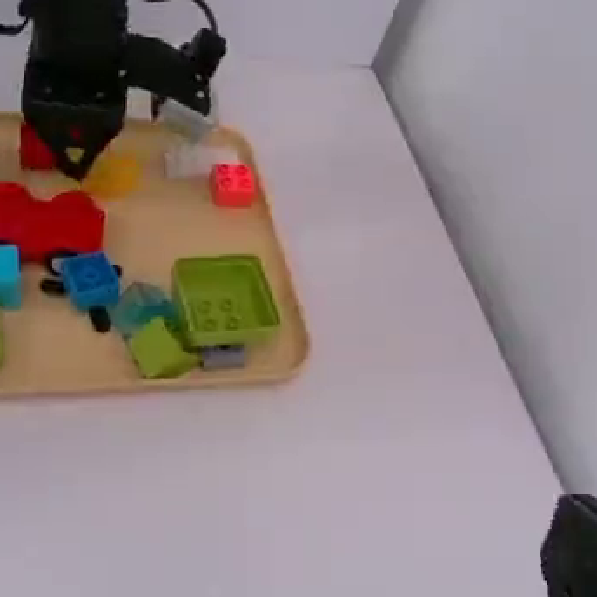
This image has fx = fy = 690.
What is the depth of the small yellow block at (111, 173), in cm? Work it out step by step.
True span ≈ 3.8 cm
Opposite edges: (107, 198), (116, 153)
Span in the image = √((116 - 107)² + (198 - 153)²) = 46 px
Distance from the camera = focal length × true span / span in the image = 690 × 3.8 / 46 = 57.0 cm
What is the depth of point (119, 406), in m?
0.44
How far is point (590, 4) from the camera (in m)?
0.49
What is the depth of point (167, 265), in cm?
52.0
